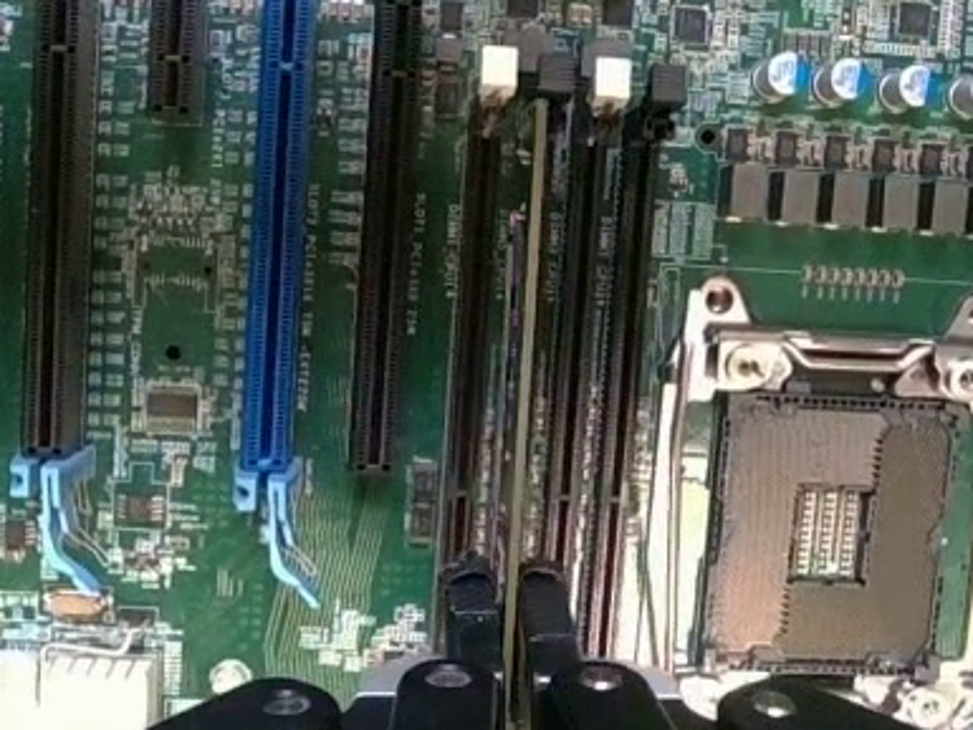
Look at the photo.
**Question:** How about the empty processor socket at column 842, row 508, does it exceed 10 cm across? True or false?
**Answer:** False

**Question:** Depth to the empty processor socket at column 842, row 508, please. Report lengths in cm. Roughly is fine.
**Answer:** I'd estimate 21 cm.

